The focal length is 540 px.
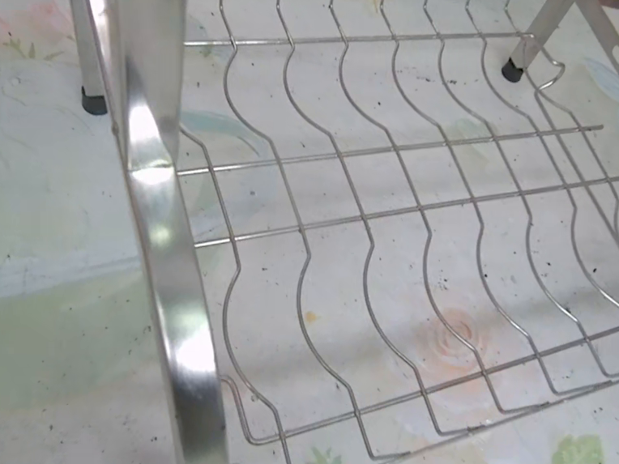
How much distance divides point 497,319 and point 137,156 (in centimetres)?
25.4

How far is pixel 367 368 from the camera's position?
28.4cm

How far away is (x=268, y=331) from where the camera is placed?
0.923 ft

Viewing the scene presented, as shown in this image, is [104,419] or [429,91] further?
[429,91]

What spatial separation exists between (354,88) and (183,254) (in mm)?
289

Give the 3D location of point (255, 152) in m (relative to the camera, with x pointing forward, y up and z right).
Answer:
(0.339, 0.042, -0.032)

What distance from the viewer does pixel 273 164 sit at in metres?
0.34

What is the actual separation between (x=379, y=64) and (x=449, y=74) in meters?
0.06

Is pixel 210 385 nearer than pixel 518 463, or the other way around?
pixel 210 385

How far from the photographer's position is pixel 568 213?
385 mm

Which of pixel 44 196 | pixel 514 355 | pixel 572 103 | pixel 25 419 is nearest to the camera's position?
pixel 25 419

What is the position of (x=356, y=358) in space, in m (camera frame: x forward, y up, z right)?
(0.286, -0.064, 0.025)

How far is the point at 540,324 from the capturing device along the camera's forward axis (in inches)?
12.96

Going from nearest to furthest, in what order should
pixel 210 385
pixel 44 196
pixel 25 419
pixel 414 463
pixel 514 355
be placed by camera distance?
1. pixel 210 385
2. pixel 25 419
3. pixel 414 463
4. pixel 44 196
5. pixel 514 355

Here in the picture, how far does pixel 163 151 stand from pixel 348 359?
0.18 m

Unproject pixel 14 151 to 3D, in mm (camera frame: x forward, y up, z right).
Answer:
(301, 38, -155)

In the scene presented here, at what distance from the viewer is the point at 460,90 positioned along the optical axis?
42.0 centimetres

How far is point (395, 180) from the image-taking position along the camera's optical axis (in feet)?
1.17

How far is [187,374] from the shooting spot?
118 millimetres

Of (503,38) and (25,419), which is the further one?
(503,38)

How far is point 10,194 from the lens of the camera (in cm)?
28.6

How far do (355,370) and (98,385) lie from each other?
0.415ft

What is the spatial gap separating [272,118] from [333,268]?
10.3 centimetres
